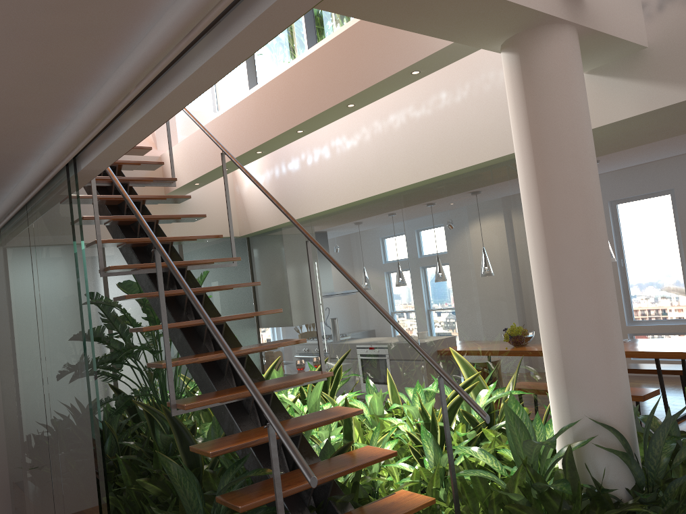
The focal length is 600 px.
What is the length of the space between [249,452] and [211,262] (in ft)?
4.22

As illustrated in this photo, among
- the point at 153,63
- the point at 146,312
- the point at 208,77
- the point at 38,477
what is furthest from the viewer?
the point at 146,312

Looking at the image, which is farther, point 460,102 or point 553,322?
point 460,102

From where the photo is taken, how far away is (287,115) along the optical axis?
4.08m

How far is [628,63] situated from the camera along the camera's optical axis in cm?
301

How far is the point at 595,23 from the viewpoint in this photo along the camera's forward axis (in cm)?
264

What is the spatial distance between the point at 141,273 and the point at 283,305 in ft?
8.97

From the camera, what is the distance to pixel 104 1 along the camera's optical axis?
57.7 inches

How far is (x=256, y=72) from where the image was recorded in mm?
7111

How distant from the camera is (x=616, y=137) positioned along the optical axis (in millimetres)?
3486

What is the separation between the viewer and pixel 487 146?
12.2ft

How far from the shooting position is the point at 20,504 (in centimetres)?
441

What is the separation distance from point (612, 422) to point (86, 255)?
4577mm

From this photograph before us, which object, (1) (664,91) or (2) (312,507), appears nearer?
(2) (312,507)

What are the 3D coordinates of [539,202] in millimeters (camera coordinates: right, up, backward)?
(830, 232, -2525)

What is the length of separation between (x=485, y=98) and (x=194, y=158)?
2.68 meters

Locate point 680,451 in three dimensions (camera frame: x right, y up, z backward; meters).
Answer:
(1.38, -0.80, -2.46)

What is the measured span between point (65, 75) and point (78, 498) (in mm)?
2076

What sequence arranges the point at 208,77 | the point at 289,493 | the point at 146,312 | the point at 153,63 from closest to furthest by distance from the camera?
1. the point at 153,63
2. the point at 208,77
3. the point at 289,493
4. the point at 146,312

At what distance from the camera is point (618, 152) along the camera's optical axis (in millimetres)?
5504

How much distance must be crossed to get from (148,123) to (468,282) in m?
2.55

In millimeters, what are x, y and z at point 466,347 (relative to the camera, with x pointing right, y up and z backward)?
(854, -629, -4148)

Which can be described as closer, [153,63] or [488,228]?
[153,63]
